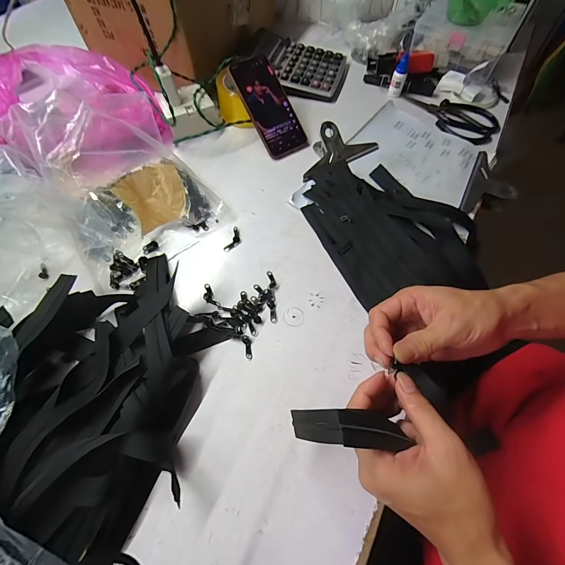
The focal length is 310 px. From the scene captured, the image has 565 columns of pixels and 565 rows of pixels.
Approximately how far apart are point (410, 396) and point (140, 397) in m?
0.253

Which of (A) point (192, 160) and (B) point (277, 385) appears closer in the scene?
(B) point (277, 385)

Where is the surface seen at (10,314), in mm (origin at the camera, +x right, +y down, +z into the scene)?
(-320, 38, 363)

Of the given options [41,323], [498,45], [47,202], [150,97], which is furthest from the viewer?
[498,45]

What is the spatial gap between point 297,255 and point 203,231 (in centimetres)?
14.3

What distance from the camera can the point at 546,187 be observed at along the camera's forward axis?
5.613 feet

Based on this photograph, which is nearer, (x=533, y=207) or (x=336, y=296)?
(x=336, y=296)

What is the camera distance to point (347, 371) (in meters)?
0.353

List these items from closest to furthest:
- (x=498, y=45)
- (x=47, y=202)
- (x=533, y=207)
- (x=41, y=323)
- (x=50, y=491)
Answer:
(x=50, y=491), (x=41, y=323), (x=47, y=202), (x=498, y=45), (x=533, y=207)

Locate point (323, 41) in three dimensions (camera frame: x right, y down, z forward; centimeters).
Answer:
(9.9, -57.6, 73.9)

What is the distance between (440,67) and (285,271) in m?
0.614

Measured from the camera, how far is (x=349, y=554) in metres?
0.275

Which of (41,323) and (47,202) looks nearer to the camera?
(41,323)

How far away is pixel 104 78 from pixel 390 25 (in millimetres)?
613

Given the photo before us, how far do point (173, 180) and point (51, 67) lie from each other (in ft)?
1.351

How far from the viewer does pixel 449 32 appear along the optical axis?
611 mm

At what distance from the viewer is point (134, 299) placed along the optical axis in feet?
1.213

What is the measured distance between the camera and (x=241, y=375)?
353mm

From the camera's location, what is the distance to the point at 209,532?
0.284 m

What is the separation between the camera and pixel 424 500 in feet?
0.675

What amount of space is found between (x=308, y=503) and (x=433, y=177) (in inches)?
18.87

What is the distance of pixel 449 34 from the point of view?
0.612 metres

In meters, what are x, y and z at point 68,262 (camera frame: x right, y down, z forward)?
(-0.305, -0.029, 0.440)
